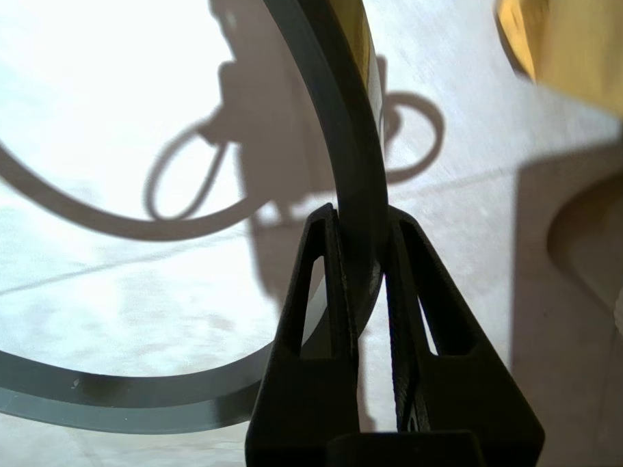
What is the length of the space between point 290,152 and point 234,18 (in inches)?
4.03

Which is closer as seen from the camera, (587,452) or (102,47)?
(102,47)

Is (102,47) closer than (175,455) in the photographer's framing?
Yes

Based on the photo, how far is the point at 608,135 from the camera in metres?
0.352

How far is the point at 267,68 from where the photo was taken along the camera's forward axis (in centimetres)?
31.7

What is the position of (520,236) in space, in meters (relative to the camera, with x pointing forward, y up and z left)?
(0.383, -0.003, -0.186)

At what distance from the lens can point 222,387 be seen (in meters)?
0.170

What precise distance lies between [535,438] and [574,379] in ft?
1.631

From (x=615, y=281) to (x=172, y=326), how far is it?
1.219 ft

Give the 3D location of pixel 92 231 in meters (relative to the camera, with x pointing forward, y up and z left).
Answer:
(0.354, 0.001, 0.176)

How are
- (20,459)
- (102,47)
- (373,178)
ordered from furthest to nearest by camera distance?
1. (20,459)
2. (102,47)
3. (373,178)

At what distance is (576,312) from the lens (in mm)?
430

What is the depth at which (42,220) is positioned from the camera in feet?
1.131

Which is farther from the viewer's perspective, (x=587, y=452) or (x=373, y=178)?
(x=587, y=452)

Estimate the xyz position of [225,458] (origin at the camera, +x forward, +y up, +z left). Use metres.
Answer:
(0.500, -0.259, 0.100)

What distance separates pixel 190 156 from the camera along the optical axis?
1.111ft

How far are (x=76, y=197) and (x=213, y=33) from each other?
162 mm

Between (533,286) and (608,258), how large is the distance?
87mm

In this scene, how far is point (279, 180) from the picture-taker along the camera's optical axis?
0.357 metres

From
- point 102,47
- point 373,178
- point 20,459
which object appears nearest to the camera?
point 373,178

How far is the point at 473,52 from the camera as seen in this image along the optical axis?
0.329m

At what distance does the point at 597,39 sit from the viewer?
0.243 m

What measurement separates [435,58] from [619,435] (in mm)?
528
